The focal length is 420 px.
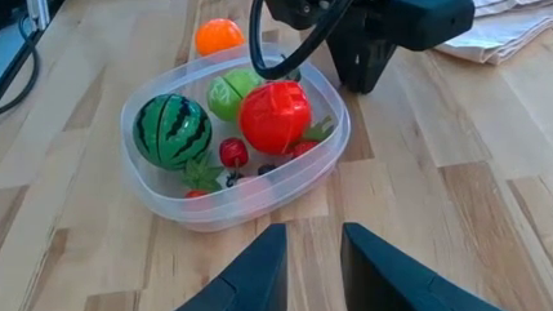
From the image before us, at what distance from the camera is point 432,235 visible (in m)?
0.28

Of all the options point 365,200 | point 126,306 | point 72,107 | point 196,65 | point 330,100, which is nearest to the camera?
point 126,306

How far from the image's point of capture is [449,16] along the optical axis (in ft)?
0.94

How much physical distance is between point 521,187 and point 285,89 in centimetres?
18.2

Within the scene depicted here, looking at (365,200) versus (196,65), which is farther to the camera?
(196,65)

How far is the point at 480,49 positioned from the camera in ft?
1.27

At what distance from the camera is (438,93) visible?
14.72 inches

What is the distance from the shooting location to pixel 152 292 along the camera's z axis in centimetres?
27.6

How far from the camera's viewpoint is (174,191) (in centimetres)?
32.8

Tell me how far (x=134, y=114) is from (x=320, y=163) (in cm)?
17.1

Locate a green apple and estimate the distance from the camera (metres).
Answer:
[235, 93], 0.340 metres

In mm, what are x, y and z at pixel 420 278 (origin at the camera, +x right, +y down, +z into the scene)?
(25, 22, 72)

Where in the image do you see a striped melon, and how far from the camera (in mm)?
(173, 127), 305 mm

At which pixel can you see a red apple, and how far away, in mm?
(275,116), 305 mm

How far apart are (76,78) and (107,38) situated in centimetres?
8.8

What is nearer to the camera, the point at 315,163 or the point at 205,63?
the point at 315,163

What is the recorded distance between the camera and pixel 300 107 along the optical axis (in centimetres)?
31.2

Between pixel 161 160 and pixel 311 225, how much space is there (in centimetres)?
11.8

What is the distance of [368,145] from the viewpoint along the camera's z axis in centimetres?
34.3

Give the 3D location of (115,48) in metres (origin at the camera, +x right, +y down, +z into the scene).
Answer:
(-0.200, -0.133, 0.526)
